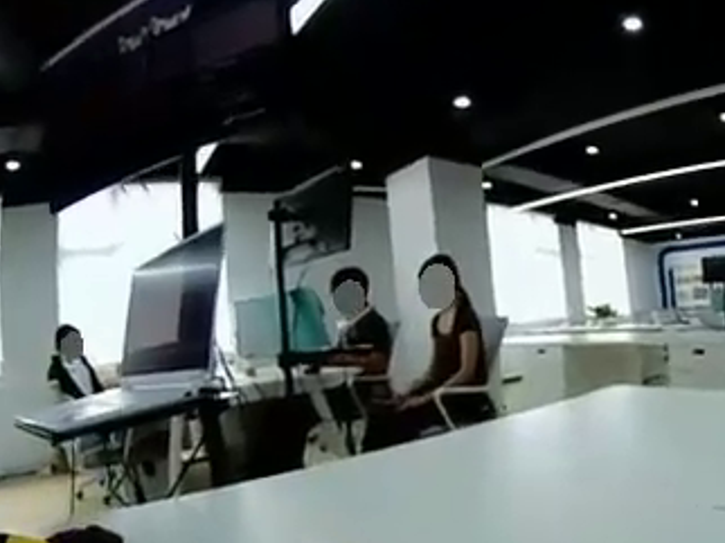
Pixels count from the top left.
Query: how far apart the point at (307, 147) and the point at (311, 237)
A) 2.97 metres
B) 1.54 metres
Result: A)
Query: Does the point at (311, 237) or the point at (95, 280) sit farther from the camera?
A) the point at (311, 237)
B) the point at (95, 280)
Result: B)
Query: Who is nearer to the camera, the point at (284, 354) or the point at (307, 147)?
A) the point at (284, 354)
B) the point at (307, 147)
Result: A)
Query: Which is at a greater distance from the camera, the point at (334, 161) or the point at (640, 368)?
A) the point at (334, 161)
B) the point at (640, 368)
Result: A)
